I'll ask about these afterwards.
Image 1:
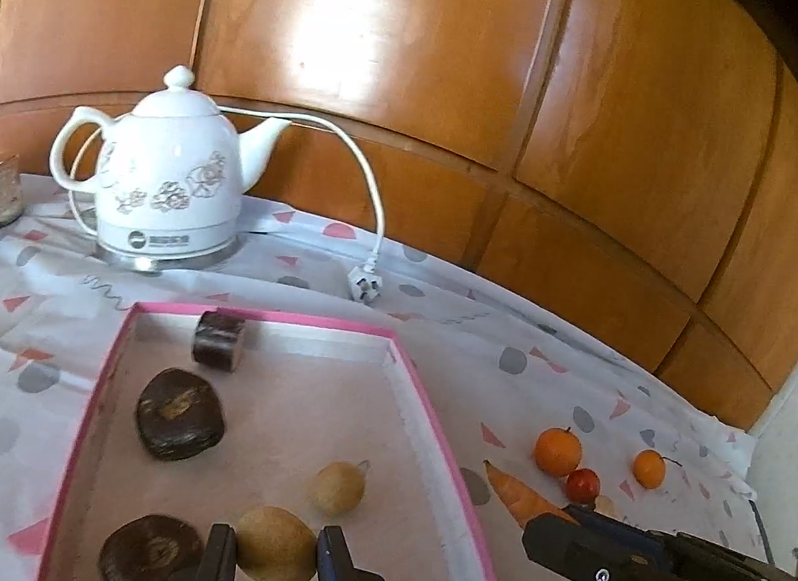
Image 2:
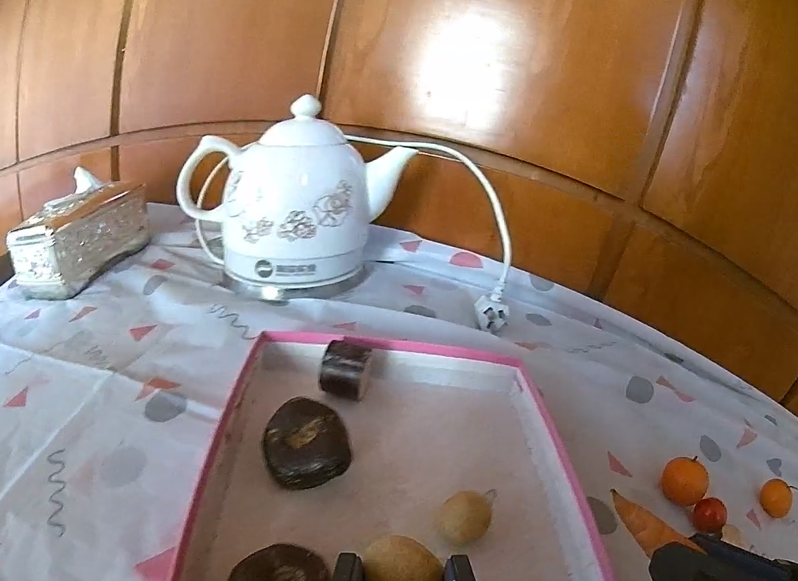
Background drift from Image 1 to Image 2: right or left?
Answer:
right
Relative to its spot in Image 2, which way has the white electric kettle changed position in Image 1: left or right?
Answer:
left
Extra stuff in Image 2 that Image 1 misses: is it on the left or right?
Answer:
left
